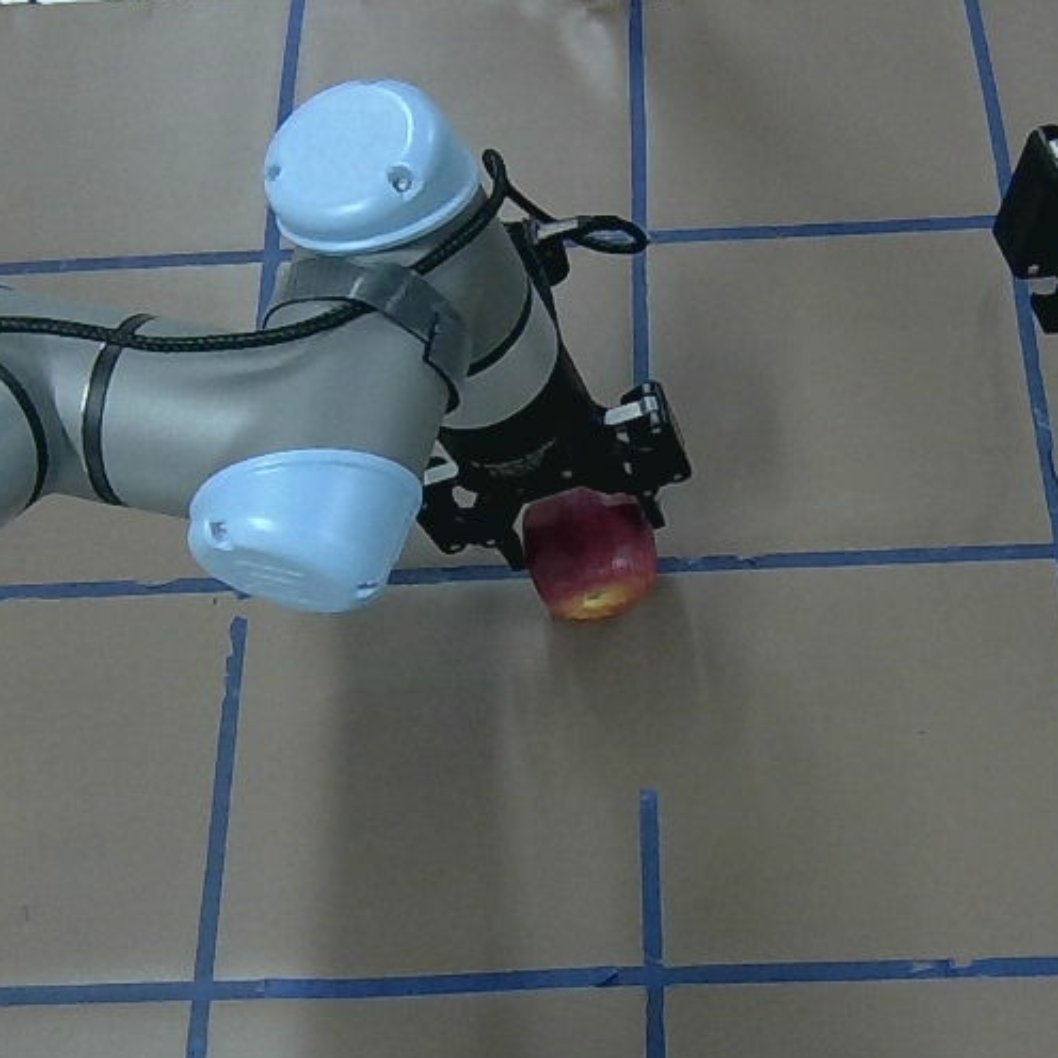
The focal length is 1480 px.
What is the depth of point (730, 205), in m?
0.99
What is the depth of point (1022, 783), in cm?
81.9
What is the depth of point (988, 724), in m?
0.83
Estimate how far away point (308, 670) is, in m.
0.87
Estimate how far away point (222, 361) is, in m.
0.54
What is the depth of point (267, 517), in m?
0.52
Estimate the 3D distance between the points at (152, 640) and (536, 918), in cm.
28.9
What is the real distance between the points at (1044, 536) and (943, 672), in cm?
10.7
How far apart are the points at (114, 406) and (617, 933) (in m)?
0.40
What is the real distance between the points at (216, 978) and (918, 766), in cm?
40.1
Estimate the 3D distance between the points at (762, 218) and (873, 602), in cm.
28.4
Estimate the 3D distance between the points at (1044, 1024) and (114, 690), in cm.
55.3
